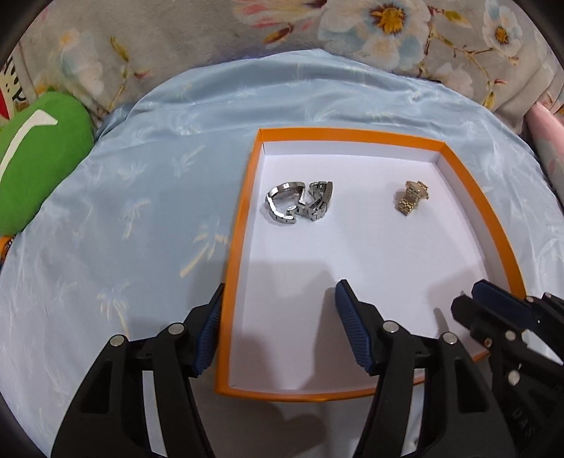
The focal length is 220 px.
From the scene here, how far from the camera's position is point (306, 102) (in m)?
0.253

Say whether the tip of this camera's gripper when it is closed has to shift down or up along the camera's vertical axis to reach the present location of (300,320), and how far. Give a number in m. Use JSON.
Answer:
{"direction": "down", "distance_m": 0.018}

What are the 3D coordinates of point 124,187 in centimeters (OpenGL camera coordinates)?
(-18.5, 4.9, -20.3)

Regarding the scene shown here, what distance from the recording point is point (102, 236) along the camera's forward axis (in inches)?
6.36

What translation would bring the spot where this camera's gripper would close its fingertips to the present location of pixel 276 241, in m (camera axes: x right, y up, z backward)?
(-0.003, 0.026, -0.020)

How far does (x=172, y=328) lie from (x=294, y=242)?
0.098 meters

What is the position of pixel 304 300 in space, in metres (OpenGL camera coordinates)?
(0.014, -0.042, -0.124)

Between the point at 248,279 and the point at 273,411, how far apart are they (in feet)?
0.271

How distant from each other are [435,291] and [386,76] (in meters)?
0.305

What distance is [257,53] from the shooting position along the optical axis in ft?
0.929

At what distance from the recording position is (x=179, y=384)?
4.7 centimetres

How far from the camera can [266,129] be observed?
0.649ft

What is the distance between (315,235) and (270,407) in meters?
0.115

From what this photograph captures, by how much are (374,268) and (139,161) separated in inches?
11.25

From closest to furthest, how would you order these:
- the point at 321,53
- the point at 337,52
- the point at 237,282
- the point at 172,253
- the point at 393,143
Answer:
the point at 237,282, the point at 172,253, the point at 393,143, the point at 321,53, the point at 337,52

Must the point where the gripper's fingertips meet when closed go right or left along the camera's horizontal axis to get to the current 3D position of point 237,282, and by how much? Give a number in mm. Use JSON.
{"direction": "left", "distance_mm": 24}

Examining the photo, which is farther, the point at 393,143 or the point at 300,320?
the point at 393,143

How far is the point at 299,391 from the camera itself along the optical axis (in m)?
0.090

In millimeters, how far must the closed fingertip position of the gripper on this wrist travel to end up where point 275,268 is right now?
12

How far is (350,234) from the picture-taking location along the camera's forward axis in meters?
0.151

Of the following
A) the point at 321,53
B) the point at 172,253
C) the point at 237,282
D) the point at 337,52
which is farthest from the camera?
the point at 337,52

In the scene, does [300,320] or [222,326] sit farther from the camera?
[300,320]

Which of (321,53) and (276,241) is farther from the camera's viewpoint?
(321,53)

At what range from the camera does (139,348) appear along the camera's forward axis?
6.4 centimetres

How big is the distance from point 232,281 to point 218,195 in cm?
10.0

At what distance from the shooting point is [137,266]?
0.142m

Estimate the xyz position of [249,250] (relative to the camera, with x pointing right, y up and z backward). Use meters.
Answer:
(-0.022, -0.014, -0.144)
